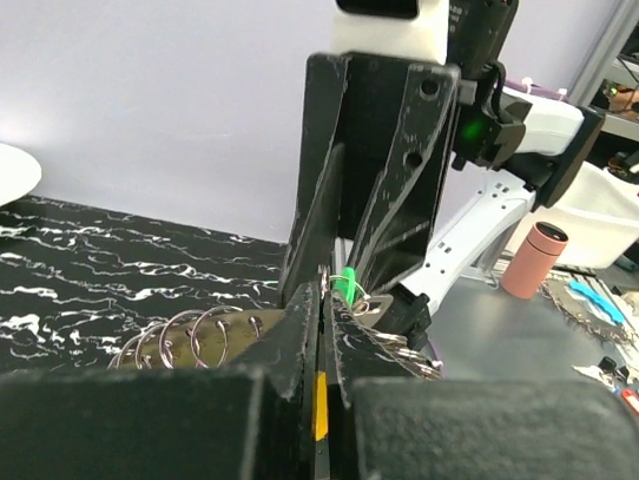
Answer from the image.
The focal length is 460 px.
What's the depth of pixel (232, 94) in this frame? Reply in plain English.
Looking through the camera, pixel (232, 94) is about 71.9 cm away.
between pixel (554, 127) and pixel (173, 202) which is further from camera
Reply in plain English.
Of pixel (554, 127) and pixel (173, 202), the one farther from the camera is pixel (173, 202).
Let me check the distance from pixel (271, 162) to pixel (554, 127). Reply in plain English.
The estimated distance from pixel (554, 127) to pixel (271, 162) is 45.6 cm.
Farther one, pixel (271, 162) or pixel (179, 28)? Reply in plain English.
Between pixel (271, 162) and pixel (179, 28), the more distant from the lens is pixel (271, 162).
